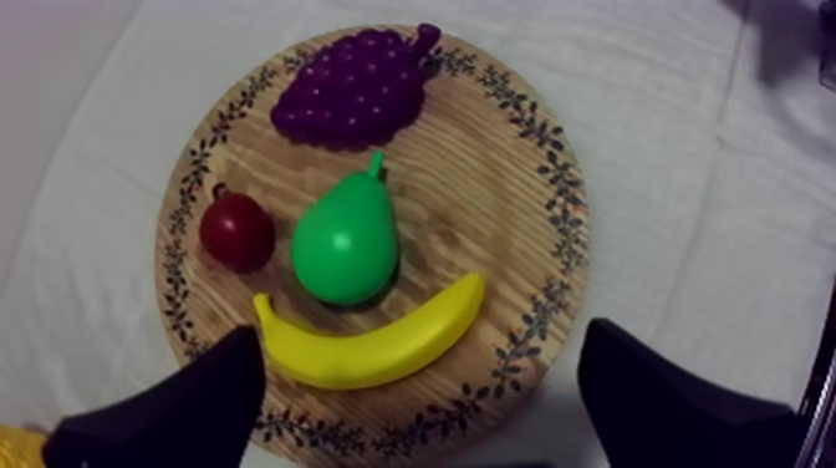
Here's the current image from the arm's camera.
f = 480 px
From this photo, how wide is the pear? 6.3 centimeters.
Looking at this photo, what's the depth of the pear? 27.3 centimeters.
Estimate the true distance between the pear at <343, 244> and the wooden board at <485, 187>. 10.8 centimeters.
